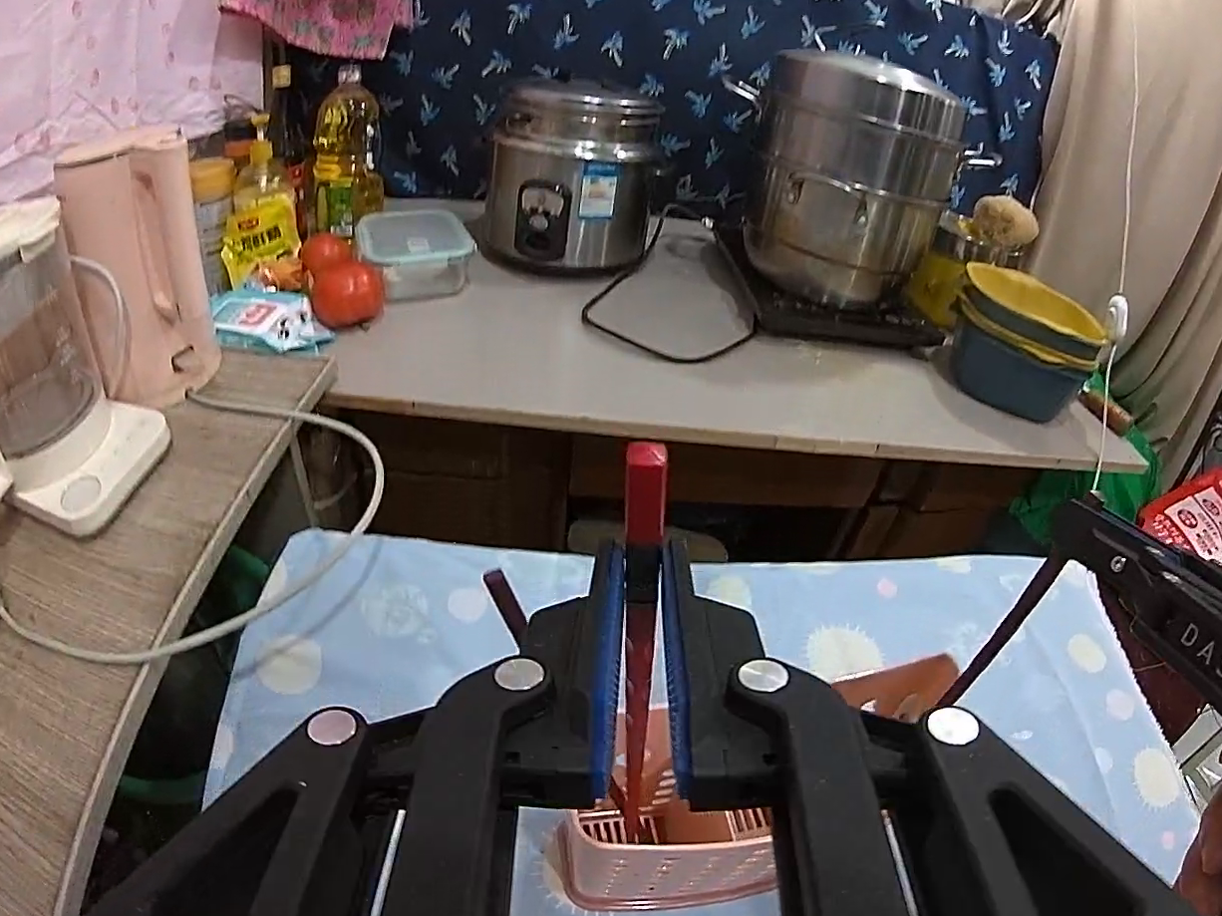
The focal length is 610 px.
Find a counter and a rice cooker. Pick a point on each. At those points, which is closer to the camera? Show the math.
Counter: at (540, 367), depth: about 63.6 cm
Rice cooker: at (570, 187), depth: about 74.7 cm
Depths: 63.6 < 74.7
Closer: counter
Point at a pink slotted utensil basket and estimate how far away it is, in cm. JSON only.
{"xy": [670, 875], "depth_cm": 20.7}
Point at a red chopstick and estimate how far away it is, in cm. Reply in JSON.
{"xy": [644, 506], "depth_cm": 11.3}
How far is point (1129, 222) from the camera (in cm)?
85.3
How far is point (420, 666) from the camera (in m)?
0.36
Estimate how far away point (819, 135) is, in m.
0.67
